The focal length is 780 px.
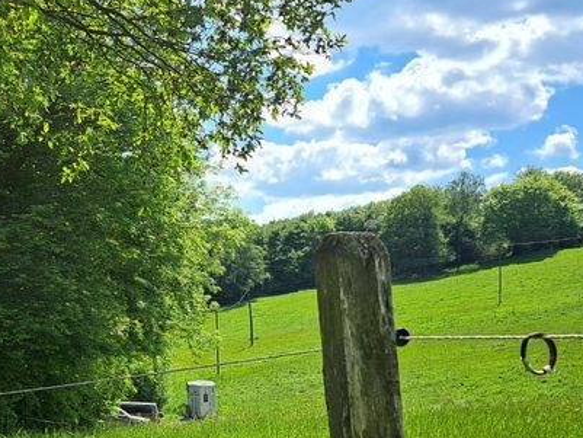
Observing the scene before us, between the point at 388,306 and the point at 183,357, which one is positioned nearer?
the point at 388,306

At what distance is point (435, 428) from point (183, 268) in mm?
11592

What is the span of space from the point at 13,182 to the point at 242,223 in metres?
7.75

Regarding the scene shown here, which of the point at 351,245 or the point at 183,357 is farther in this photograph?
the point at 183,357

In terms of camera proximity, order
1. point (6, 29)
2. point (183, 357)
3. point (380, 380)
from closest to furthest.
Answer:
point (380, 380)
point (6, 29)
point (183, 357)

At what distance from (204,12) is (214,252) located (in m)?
13.4

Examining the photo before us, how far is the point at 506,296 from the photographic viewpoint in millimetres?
56900

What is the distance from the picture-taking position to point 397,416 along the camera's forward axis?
6.19ft

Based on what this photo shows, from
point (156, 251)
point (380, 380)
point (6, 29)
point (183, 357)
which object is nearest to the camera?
point (380, 380)

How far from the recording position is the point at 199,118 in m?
11.3

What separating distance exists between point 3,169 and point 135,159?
3223 millimetres

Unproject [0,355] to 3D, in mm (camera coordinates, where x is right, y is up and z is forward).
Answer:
(-6435, -3005, 16418)

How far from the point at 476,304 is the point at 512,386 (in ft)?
87.8

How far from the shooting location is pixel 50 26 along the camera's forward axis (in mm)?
11600

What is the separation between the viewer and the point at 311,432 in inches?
386

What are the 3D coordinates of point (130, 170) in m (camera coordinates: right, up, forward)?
(-3.75, 1.08, 17.94)

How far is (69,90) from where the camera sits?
51.3ft

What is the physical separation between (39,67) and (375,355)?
10.9 metres

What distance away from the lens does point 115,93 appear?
12.4 metres

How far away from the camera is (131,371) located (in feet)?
66.0

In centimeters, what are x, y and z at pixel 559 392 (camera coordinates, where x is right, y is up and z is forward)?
(826, -549, 2506)

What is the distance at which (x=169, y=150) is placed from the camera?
42.2ft
